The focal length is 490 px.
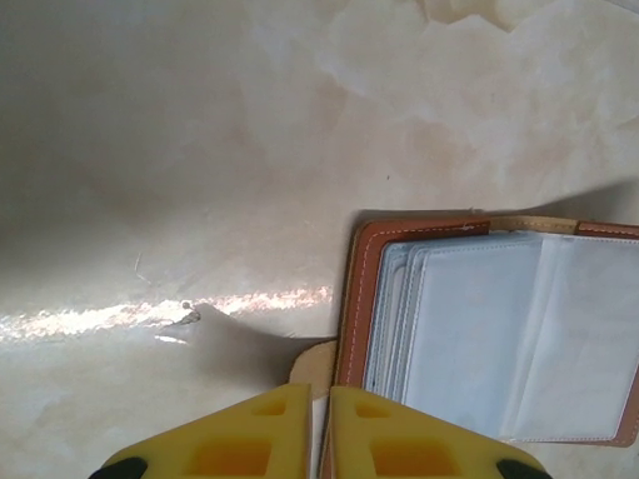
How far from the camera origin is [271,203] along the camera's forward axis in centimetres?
13.7

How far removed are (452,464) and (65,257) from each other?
0.096m

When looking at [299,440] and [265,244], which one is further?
[265,244]

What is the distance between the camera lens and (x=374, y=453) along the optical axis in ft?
0.225

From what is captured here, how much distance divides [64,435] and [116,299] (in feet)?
0.133

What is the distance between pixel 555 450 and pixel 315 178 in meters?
0.225

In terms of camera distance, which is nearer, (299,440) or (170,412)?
(299,440)

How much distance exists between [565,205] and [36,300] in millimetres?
192

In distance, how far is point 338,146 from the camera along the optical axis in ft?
0.465

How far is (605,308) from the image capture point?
20.5cm

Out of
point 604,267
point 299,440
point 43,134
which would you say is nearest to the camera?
point 299,440

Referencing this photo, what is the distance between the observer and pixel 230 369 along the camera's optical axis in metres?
0.149

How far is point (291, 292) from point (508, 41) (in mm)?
108

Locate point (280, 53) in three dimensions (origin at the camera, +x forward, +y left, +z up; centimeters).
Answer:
(12.5, 1.0, 4.8)

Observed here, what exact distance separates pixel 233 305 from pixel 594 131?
0.522ft

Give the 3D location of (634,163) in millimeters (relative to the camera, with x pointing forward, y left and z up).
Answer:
(217, -140, 34)

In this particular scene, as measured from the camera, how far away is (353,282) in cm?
15.5

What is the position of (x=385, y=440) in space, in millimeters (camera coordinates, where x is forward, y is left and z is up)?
(71, -10, -29)

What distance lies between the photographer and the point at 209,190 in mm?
128

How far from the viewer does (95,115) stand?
0.358 ft

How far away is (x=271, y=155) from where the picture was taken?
13.3 centimetres

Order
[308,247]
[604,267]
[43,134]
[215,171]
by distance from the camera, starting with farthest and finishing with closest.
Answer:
[604,267], [308,247], [215,171], [43,134]
